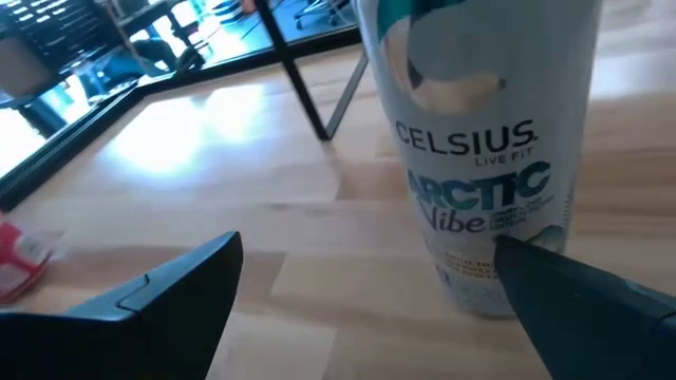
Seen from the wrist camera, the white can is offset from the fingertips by 0.020 m to the right.
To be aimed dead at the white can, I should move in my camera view up.
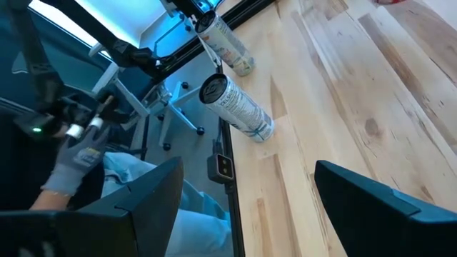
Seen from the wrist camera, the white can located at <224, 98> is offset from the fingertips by 0.023 m to the left.
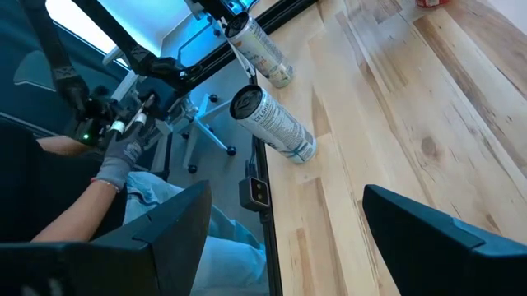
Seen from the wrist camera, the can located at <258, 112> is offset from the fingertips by 0.023 m to the left.
